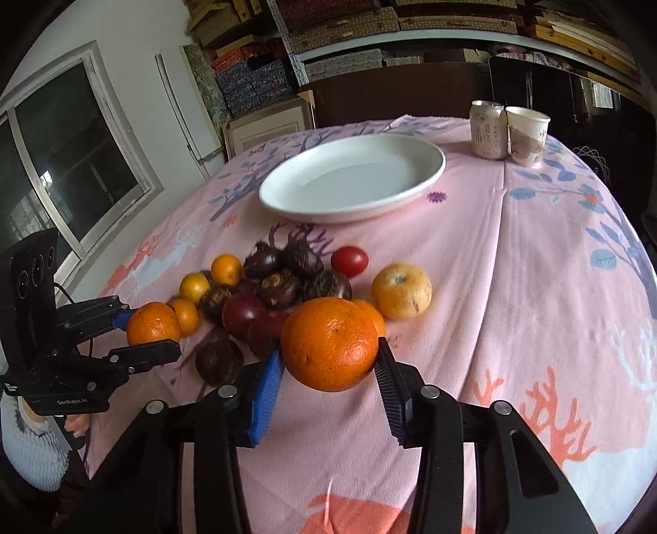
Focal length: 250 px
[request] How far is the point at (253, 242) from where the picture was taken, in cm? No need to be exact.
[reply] 31 cm
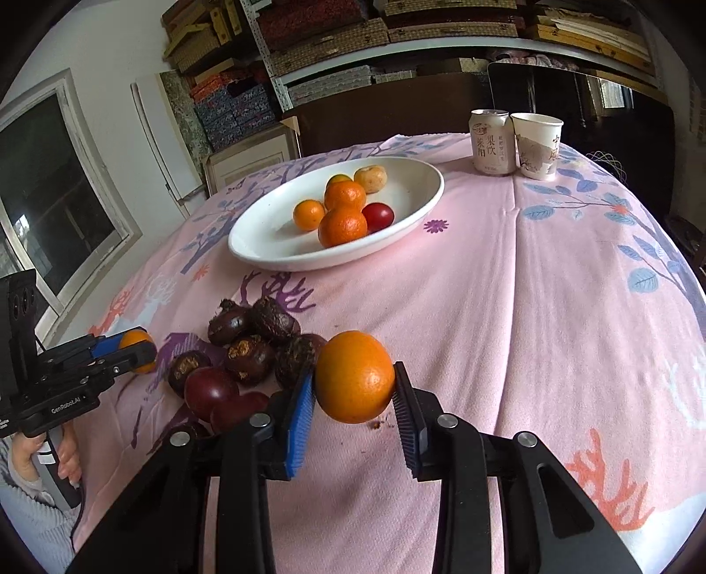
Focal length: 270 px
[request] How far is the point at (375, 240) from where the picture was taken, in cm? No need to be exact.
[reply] 20 cm
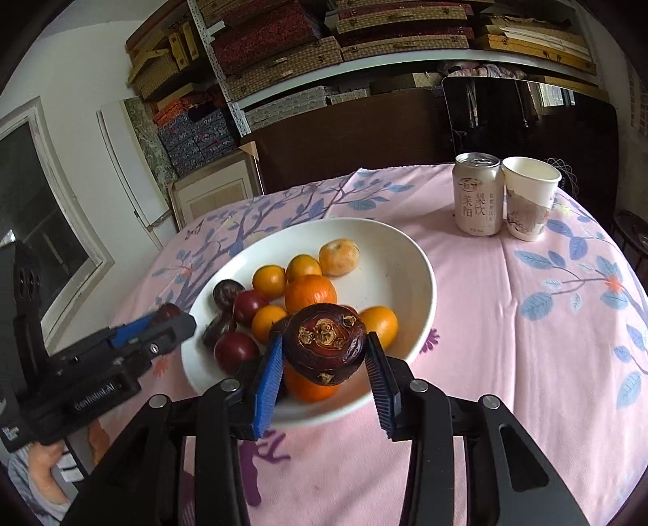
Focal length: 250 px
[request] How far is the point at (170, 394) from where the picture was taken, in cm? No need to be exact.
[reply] 22 cm
